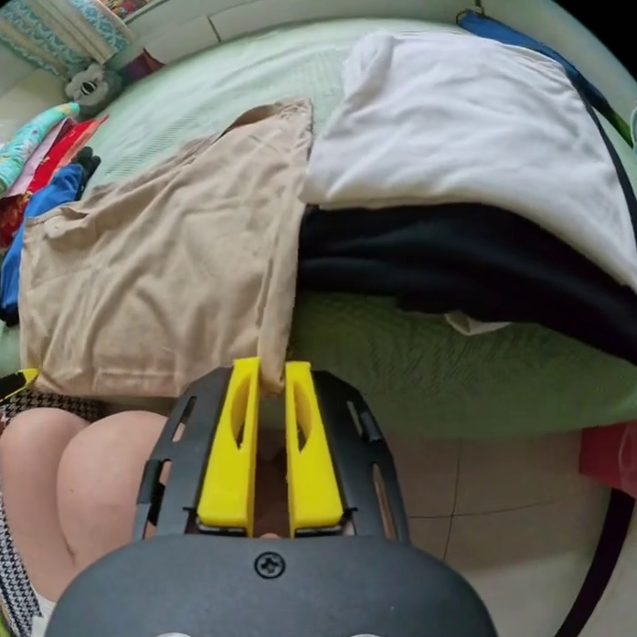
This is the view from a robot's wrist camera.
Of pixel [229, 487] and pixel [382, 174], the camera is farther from pixel [382, 174].
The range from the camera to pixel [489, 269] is 11 centimeters.
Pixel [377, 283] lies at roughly 14 centimeters from the camera.
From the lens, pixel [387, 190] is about 14 centimeters away.
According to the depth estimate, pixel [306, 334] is 19 centimeters from the camera.
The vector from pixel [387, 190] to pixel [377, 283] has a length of 5 centimeters.
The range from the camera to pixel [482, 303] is 12 centimeters.
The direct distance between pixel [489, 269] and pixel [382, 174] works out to 8 centimeters.
